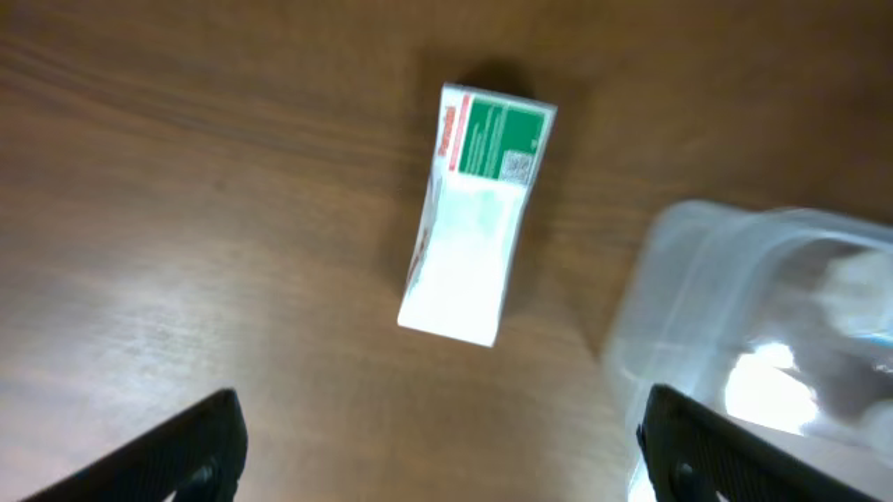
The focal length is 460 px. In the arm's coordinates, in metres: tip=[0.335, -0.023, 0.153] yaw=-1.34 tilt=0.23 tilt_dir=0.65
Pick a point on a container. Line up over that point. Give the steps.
Container: at (736, 322)
Going straight down, the gripper lands at: (472, 253)
Gap right in the image ≈ 0.149 m
Gap up in the image ≈ -0.043 m
Image right, in the arm's axes = (cos(yaw), sin(yaw)) = (cos(-1.34), sin(-1.34)) = (0.229, -0.973)
Image up, in the arm's axes = (-sin(yaw), cos(yaw)) = (0.973, 0.229)
Move = gap right * image right + gap up * image up = 0.149 * (0.229, -0.973) + (-0.043) * (0.973, 0.229) = (-0.008, -0.155) m
Goal = tip + move = (0.335, -0.023) + (-0.008, -0.155) = (0.327, -0.178) m
Distance to move = sqrt((-0.008)^2 + (-0.155)^2) = 0.155 m
Lined up to begin with (within 0.02 m)? 0.155 >= 0.02, so no
